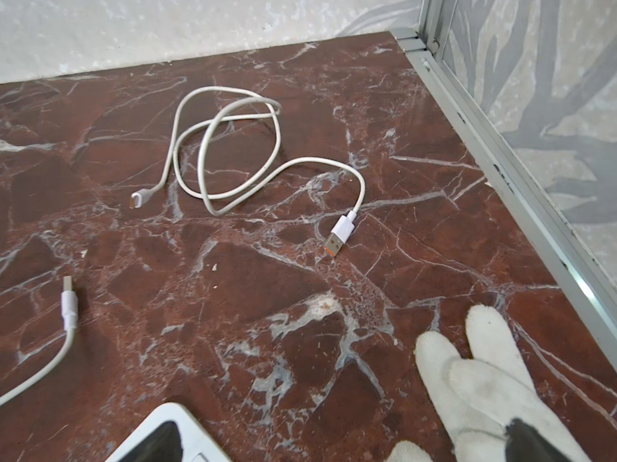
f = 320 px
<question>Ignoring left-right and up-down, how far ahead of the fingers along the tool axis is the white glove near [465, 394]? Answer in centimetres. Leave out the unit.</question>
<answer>7.3</answer>
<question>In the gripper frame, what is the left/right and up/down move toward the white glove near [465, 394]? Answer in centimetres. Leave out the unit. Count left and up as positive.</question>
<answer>(-7.2, -6.8)</answer>
